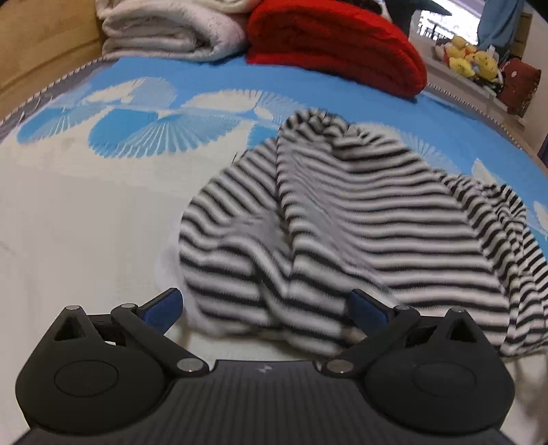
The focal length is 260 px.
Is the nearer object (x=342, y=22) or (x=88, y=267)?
(x=88, y=267)

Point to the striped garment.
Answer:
[343,240]

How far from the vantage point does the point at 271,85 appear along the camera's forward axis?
53.0cm

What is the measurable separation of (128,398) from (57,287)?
22.1 centimetres

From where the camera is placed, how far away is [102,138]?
336mm

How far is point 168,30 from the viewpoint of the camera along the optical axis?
0.581 m

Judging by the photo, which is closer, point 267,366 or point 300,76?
point 267,366

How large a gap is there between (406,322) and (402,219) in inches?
5.40

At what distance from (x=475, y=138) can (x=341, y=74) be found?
489mm

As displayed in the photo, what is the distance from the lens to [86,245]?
8.41 inches

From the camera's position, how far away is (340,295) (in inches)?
5.69

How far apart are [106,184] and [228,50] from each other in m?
0.598

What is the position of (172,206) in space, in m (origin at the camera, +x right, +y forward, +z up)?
(-0.103, 0.258, 0.024)

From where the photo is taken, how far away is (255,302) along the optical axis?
0.520 ft

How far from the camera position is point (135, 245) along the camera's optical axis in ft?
0.728

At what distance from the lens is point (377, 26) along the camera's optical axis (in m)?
0.487

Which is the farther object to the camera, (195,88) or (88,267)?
(195,88)

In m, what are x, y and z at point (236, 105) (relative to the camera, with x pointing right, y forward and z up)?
(-0.059, 0.432, 0.228)
